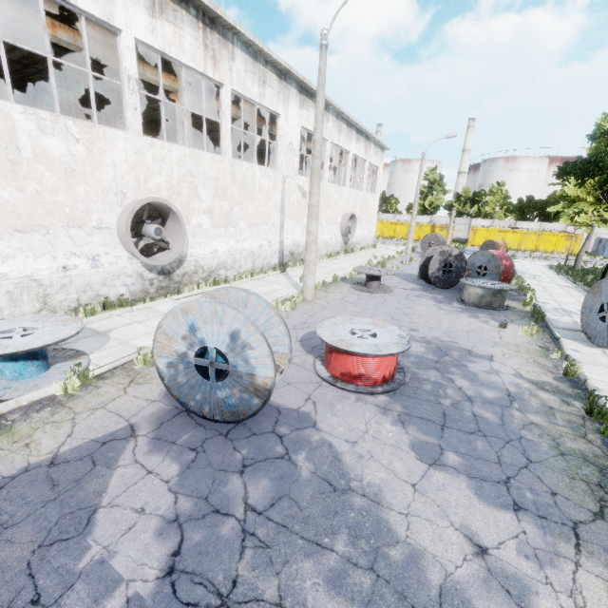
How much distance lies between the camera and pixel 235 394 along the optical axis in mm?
4754

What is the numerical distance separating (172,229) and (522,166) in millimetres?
79530

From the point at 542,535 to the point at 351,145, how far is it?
993 inches

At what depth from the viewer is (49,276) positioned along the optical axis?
326 inches

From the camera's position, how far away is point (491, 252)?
14.6 m

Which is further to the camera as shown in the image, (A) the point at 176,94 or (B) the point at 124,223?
(A) the point at 176,94

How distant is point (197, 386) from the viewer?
4.91 meters

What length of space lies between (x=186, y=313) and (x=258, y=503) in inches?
107

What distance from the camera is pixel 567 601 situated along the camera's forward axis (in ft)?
9.49

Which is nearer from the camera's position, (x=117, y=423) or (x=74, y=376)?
(x=117, y=423)

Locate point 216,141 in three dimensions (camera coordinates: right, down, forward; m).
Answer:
(-9.15, -16.97, 31.66)

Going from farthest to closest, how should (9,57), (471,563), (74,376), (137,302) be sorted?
(9,57)
(137,302)
(74,376)
(471,563)

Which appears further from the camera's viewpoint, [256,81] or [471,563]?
[256,81]

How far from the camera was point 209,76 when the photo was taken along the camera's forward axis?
11422mm

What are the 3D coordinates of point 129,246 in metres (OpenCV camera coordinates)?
(-5.38, -1.77, 9.38)

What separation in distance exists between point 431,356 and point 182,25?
13.2 m

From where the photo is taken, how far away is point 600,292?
9.27 m

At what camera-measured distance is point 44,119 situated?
7547 mm

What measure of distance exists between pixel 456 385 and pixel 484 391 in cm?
53

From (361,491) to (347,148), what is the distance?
78.8ft

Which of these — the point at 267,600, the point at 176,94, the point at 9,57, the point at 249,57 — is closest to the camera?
the point at 267,600

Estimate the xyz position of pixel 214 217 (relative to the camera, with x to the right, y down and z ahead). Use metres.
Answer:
(-3.82, -3.70, 12.94)

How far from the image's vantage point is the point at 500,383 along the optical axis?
675 centimetres
